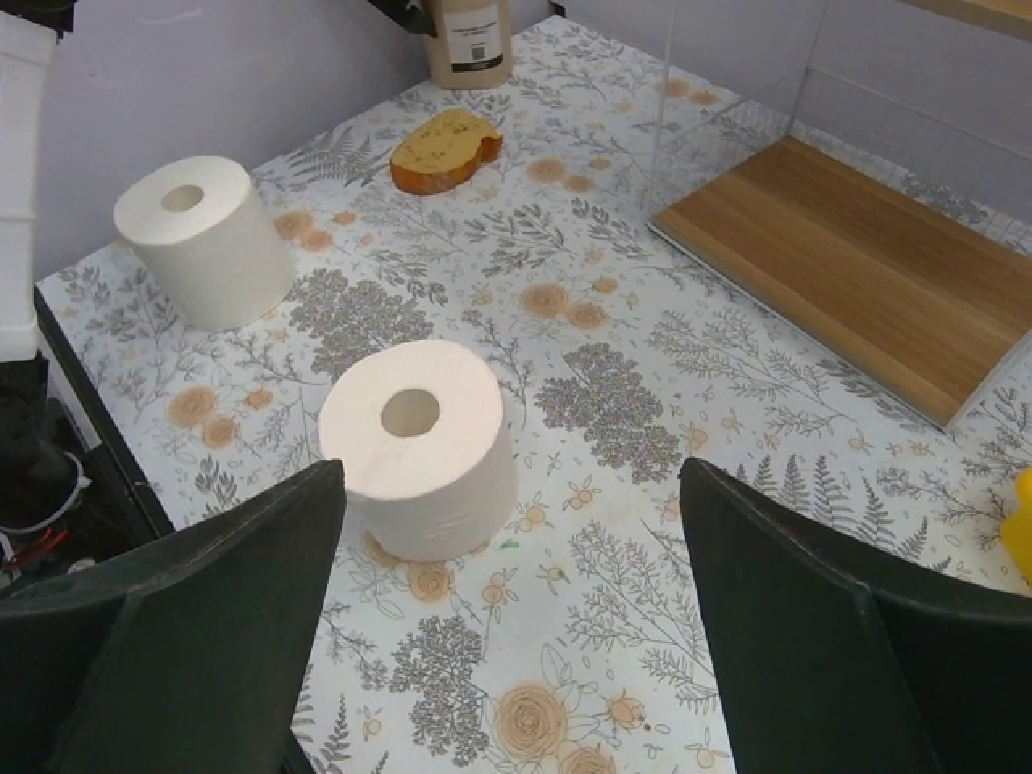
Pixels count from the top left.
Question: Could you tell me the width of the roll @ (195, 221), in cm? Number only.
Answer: 10.3

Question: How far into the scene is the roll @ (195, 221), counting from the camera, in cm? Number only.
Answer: 48.6

